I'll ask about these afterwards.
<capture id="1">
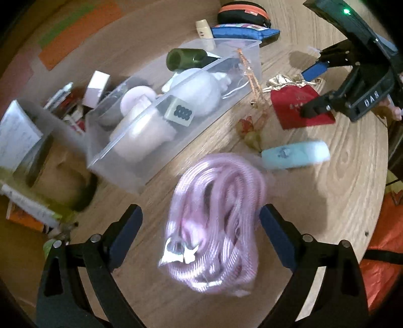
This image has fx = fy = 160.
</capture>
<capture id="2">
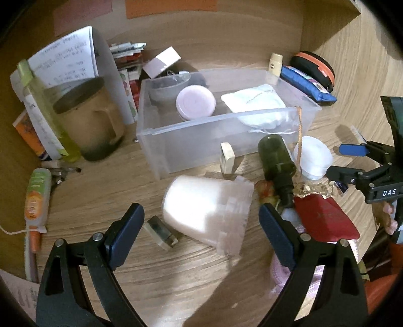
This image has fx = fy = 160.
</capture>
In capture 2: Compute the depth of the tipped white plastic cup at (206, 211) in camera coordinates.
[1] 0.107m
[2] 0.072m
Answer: [1]
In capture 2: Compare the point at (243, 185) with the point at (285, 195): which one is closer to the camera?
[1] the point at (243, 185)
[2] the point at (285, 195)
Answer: [1]
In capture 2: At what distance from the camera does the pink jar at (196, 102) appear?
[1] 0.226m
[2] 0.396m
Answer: [1]
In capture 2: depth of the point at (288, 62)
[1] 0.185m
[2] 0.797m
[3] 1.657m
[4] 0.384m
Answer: [4]
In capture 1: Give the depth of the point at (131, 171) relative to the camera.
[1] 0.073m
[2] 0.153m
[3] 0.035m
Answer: [2]
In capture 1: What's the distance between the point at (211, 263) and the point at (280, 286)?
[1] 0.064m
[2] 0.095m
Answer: [1]
